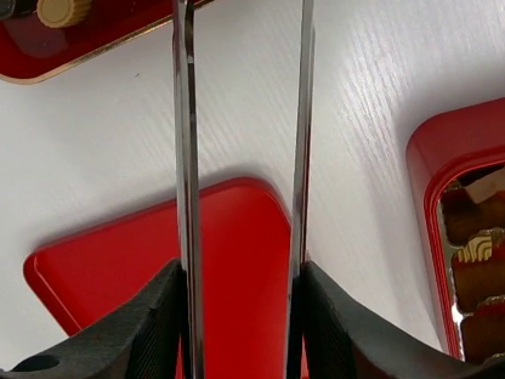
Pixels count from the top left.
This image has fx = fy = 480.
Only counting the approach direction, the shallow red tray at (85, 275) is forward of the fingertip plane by 3.7 in.
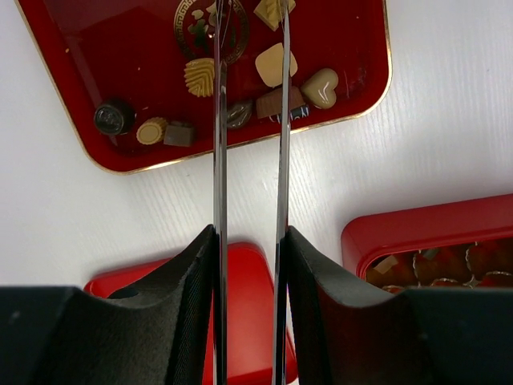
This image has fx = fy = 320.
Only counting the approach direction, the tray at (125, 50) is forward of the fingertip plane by 6.0 in.
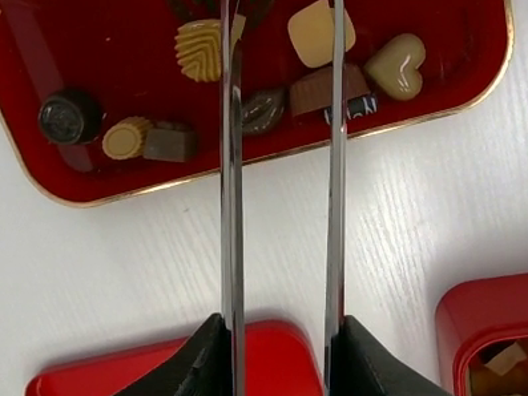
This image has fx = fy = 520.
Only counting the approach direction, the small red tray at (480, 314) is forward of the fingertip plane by 2.3 in.
